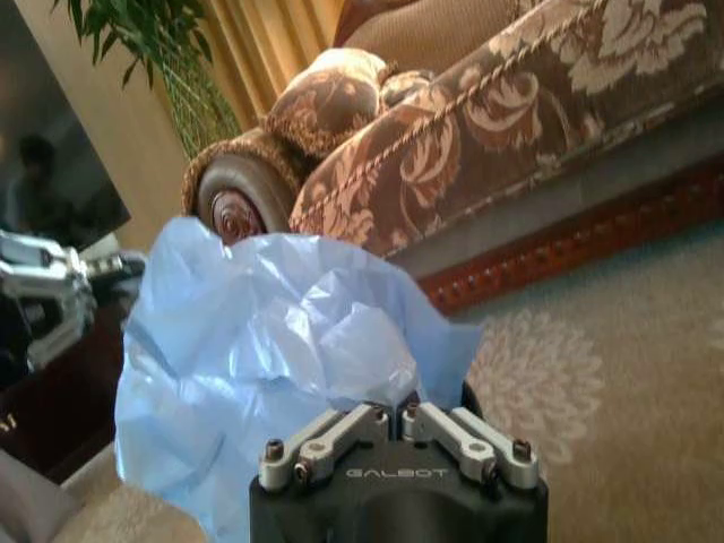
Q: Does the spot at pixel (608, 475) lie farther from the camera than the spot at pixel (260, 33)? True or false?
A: false
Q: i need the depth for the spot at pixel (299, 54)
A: approximately 233 cm
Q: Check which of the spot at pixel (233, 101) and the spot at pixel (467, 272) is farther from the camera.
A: the spot at pixel (233, 101)
